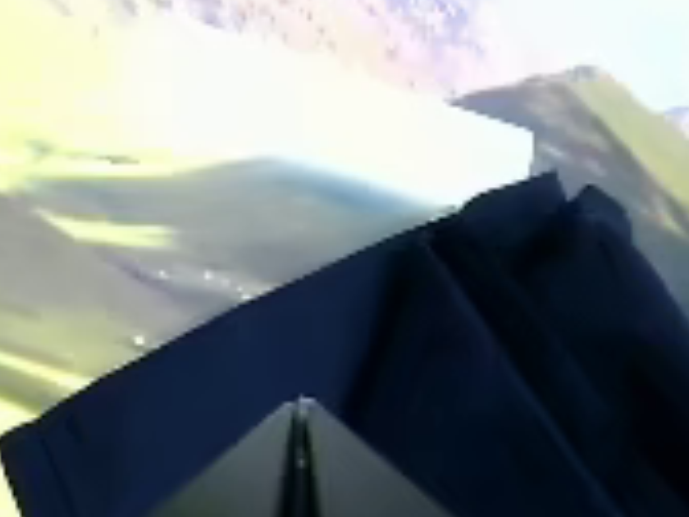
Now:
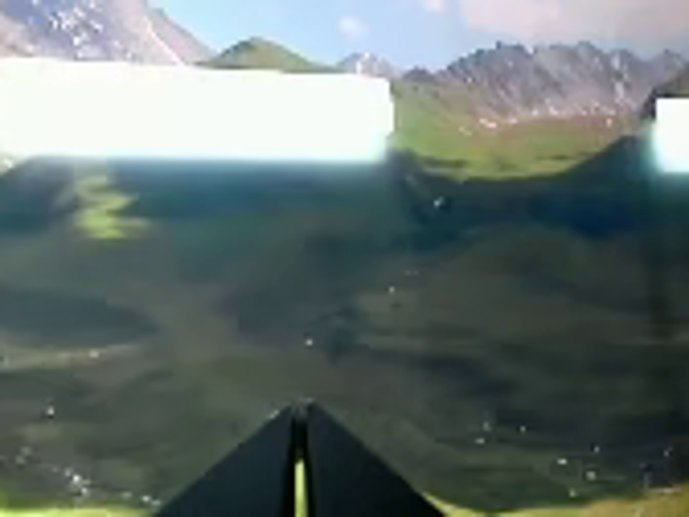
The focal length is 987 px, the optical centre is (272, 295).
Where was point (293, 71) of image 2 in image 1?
[620, 109]
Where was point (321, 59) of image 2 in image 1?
[649, 102]
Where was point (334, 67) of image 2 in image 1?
[662, 113]
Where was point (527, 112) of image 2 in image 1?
out of view
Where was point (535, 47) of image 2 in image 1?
out of view
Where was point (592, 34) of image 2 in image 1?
out of view
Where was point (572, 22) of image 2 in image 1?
out of view
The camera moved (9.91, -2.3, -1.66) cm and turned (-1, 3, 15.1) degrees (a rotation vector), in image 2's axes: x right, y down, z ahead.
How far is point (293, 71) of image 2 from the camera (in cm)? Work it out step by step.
Same point in image 1: (620, 109)
Lens distortion: small
Without the rotation = (620, 109) rotated by (1, -3, -15.1) degrees = (503, 18)
Disparity in x = 503 − 293 = 210 px
Pixels from centre = 503 − 272 = 231 px
Depth = (focal length × move right − pixels from centre × move ahead) ÷ disparity = (987 × 9.91 − 231 × (-1.66)) ÷ 210 = (9781.17 − (-383.46)) ÷ 210 = 10164.63 ÷ 210 = 48.4 cm
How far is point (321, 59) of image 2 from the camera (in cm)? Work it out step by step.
Same point in image 1: (649, 102)
Lens distortion: small
Without the rotation = (649, 102) rotated by (1, -3, -15.1) degrees = (529, 4)
Disparity in x = 529 − 321 = 208 px
Pixels from centre = 529 − 272 = 257 px
Depth = (focal length × move right − pixels from centre × move ahead) ÷ disparity = (987 × 9.91 − 257 × (-1.66)) ÷ 208 = (9781.17 − (-426.62)) ÷ 208 = 10207.79 ÷ 208 = 49.1 cm
